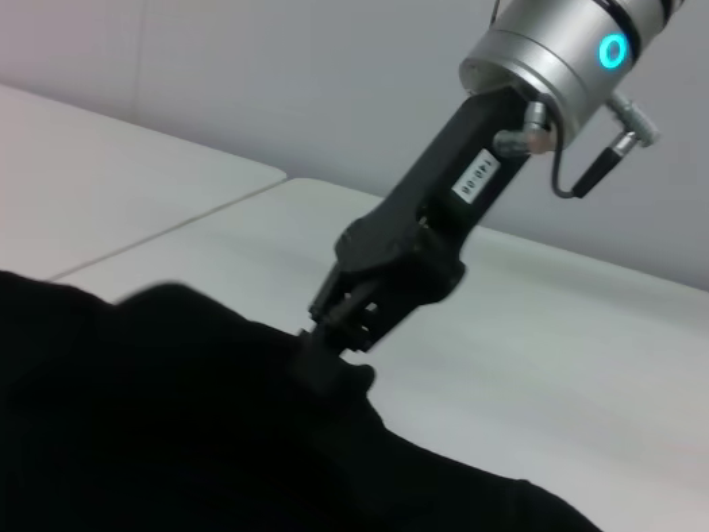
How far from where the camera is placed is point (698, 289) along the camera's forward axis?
785 millimetres

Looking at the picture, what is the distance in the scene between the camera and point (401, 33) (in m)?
0.828

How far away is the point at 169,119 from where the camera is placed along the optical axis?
0.939 meters

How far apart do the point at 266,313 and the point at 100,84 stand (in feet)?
1.714

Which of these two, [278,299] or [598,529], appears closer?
[598,529]

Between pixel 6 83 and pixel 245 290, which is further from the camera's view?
pixel 6 83

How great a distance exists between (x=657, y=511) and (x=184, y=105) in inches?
26.77

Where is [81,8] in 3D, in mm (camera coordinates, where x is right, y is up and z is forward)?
(-307, 290, 925)

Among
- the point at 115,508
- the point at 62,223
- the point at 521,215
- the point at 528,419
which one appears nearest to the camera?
the point at 115,508

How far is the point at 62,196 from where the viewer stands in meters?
0.680

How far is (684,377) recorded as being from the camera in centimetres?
59.3

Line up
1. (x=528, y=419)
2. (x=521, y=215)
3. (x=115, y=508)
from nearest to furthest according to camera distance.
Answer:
1. (x=115, y=508)
2. (x=528, y=419)
3. (x=521, y=215)

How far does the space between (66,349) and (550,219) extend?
0.547m

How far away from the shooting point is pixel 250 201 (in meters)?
0.772

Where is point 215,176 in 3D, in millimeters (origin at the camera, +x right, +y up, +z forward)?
(-139, 90, 820)

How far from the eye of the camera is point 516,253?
78.3 cm

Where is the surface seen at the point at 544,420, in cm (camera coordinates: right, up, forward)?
(11.3, -9.2, 49.4)

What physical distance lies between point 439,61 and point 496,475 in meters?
0.519

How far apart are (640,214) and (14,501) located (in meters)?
0.654

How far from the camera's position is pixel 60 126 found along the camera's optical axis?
87.2 centimetres

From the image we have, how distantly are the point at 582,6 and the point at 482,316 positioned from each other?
11.35 inches

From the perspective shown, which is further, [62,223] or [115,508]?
[62,223]

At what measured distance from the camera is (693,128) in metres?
0.778
